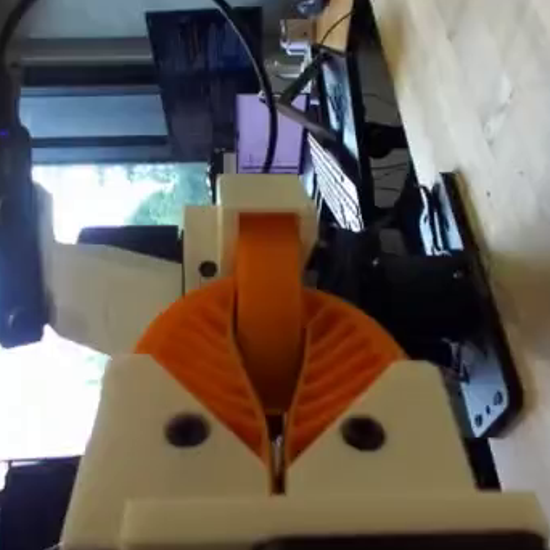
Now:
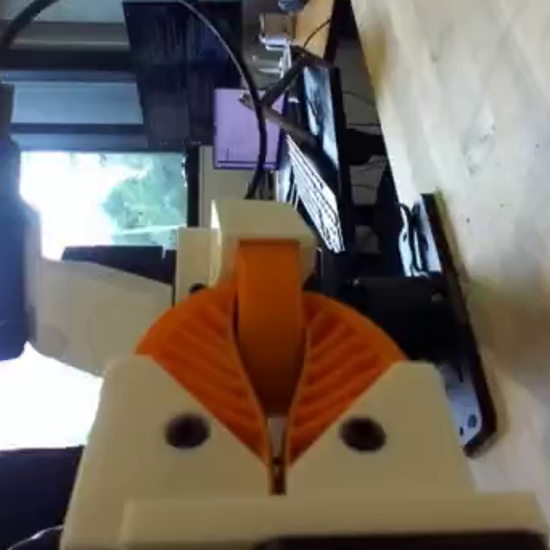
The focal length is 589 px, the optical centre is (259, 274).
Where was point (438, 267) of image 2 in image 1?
[459, 245]
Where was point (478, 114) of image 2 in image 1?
[495, 85]
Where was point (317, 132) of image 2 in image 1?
[338, 128]
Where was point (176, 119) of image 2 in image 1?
[199, 127]
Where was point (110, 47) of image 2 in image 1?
[134, 61]
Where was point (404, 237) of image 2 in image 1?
[425, 218]
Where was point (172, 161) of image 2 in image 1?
[198, 171]
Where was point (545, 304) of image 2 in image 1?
out of view
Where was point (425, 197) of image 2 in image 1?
[444, 175]
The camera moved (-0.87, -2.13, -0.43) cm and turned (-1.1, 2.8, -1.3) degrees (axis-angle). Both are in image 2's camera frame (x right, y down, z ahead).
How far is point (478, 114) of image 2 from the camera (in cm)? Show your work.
Match in image 1: (495, 85)
Lens distortion: small
With the camera's turn undone = (495, 85) rotated by (1.1, -2.8, 1.3) degrees = (468, 81)
Disparity in y = 81 - 114 = -33 px
Pixels from centre = 81 - 274 = -193 px
Depth = (focal length · move down - pixels from centre · move ahead) / disparity = (589 · (-2.13) - (-193) · (-0.43)) / (-33) = (-1254.57 - 82.99) / (-33) = -1337.56 / (-33) = 40.5 cm
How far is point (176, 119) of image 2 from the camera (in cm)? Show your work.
Match in image 1: (199, 127)
Lens distortion: small
With the camera's turn undone = (199, 127) rotated by (1.1, -2.8, 1.3) degrees = (173, 112)
Disparity in y = 112 - 119 = -7 px, too small to triangulate
Depth by eye ≈ 215.4 cm
